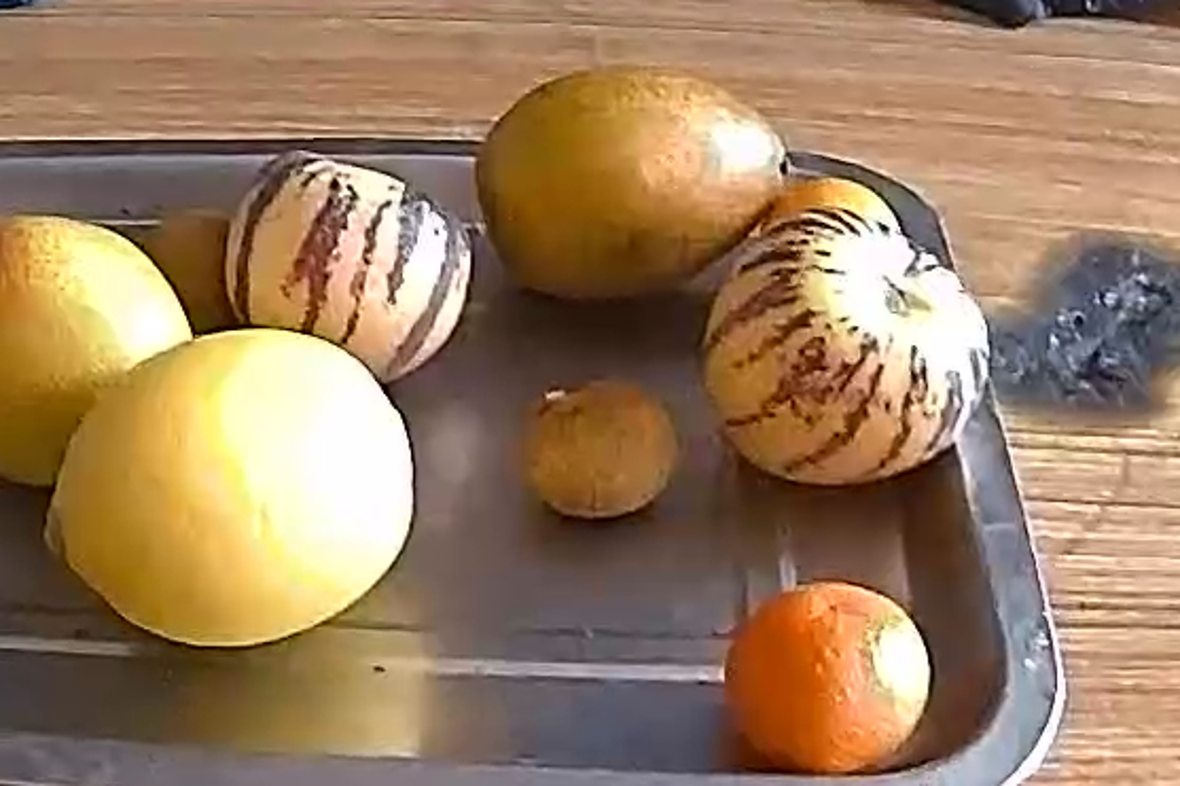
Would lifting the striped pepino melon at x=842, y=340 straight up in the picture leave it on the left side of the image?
No.
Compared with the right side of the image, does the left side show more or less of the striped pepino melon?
Less.
